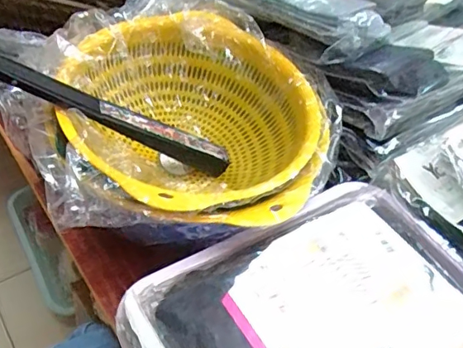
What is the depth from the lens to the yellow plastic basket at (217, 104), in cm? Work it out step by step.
Edges: (55, 118), (326, 118)
Physical span parallel to the image plane ≈ 27.9 cm
Apparent span = 326 − 55 = 271 px
Focal length ≈ 510 px
Distance = focal length × physical span ÷ apparent span = 510 × 27.9 ÷ 271 = 52.5 cm
